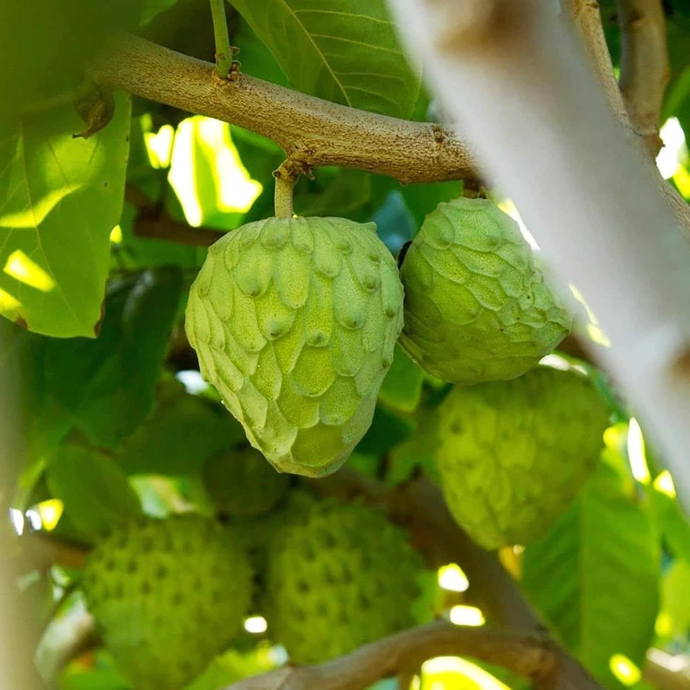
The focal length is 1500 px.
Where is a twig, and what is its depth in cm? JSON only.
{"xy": [290, 115], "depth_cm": 66.0}
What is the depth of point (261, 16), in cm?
78.1
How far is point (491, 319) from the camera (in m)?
0.704
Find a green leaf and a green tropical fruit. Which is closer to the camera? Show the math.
Green leaf: pixel (117, 357), depth ≈ 97.3 cm
Green tropical fruit: pixel (298, 334), depth ≈ 64.2 cm
Depths: 64.2 < 97.3
Answer: green tropical fruit
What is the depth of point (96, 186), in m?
0.792
